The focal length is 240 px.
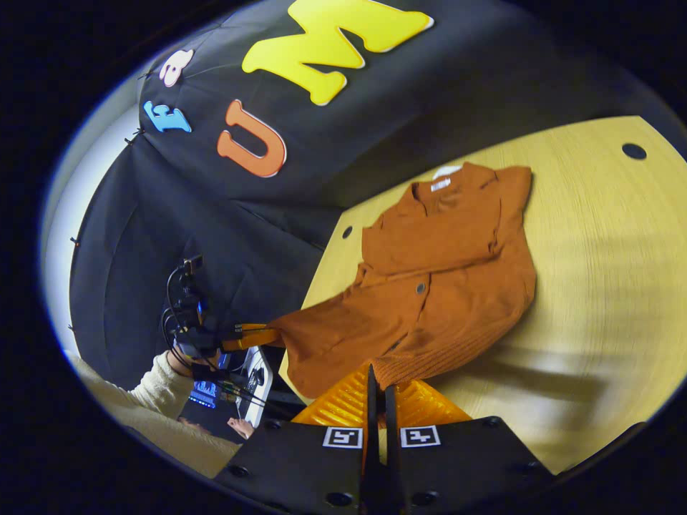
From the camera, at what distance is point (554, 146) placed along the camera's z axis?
0.820ft

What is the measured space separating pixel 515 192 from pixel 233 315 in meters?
1.430

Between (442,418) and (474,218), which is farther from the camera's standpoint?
(474,218)

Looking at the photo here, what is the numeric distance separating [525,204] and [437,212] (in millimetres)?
202

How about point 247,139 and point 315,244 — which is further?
point 315,244

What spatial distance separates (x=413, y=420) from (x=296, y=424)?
4.7 centimetres

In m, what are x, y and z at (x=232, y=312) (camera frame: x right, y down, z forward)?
(-0.671, 0.354, 1.219)

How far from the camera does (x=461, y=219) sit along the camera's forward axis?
1.232 ft

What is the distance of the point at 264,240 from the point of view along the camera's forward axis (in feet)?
3.547

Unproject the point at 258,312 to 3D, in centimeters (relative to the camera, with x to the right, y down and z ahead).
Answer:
(-50.0, 34.9, 123.7)

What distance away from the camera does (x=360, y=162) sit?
1.912 ft

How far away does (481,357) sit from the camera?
23.0 cm

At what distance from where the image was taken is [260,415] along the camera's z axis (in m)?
0.753

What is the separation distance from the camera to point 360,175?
0.653 m

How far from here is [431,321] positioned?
1.063ft

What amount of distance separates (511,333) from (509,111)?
1.527 feet

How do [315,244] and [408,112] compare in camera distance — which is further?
[315,244]

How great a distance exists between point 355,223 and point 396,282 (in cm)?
43.0

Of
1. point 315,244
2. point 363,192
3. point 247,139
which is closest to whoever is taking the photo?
point 247,139

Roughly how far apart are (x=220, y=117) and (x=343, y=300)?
72.6 cm

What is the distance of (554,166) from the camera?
24.5cm

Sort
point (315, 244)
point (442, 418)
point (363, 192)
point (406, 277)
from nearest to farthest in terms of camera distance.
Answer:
point (442, 418) < point (406, 277) < point (363, 192) < point (315, 244)

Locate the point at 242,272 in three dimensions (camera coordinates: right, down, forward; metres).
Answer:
(-0.518, 0.080, 1.089)
